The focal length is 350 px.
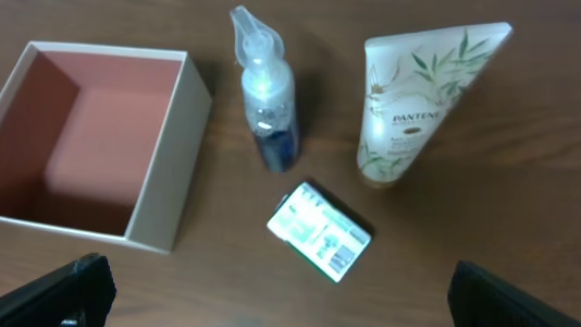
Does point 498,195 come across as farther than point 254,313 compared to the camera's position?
Yes

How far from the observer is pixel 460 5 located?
1.509 feet

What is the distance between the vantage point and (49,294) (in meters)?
0.066

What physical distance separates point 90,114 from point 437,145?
424 mm

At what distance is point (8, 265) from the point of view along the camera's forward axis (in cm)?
37.7

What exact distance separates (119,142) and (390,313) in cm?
35.7

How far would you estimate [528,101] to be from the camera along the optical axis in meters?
0.403

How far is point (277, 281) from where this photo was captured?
0.353 m

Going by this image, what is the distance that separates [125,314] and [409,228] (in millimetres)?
300

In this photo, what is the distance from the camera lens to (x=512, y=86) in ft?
1.350

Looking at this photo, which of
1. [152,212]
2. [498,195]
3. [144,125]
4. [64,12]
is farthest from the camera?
[64,12]

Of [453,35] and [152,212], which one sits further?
[152,212]

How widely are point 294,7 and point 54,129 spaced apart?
0.351 metres

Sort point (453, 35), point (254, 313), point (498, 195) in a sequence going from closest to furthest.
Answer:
point (453, 35) < point (254, 313) < point (498, 195)

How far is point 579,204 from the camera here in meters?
0.358

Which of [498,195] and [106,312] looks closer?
[106,312]

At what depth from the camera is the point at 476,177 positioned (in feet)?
1.234

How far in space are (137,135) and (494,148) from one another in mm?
409

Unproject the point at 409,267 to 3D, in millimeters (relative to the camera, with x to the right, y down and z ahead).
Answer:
(115, 101, 349)

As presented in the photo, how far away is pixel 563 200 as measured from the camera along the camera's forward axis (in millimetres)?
361

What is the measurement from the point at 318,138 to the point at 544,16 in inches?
12.74

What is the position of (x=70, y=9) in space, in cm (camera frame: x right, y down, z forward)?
(-33.6, -23.5, 51.6)

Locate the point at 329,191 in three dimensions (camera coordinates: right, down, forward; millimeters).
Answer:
(41, 30, 383)
